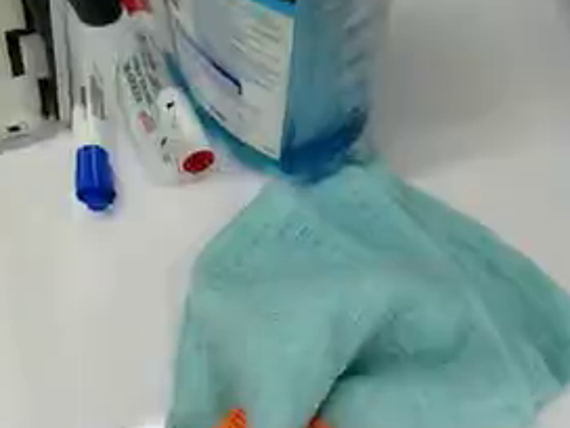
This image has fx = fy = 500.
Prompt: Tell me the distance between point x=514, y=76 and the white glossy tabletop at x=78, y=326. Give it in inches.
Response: 9.9 in

